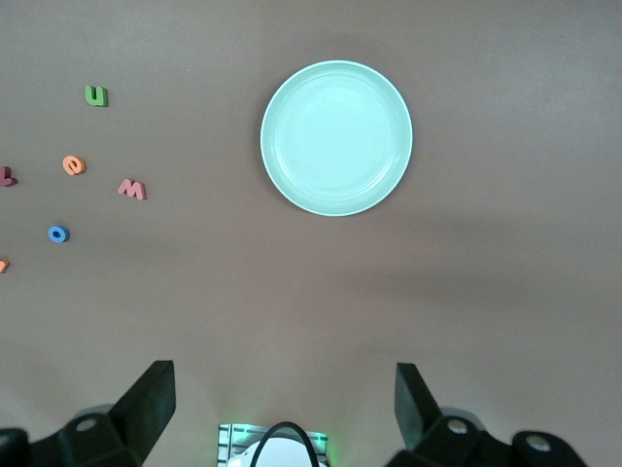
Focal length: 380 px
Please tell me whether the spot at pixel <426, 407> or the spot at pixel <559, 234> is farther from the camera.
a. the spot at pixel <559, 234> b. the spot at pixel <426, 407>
a
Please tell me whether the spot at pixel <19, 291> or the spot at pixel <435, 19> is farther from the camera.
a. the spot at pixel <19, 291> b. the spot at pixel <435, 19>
a
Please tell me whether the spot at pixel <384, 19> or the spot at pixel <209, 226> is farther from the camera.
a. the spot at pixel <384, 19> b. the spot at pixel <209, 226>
b
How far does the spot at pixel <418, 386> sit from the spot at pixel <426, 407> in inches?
0.4 in.
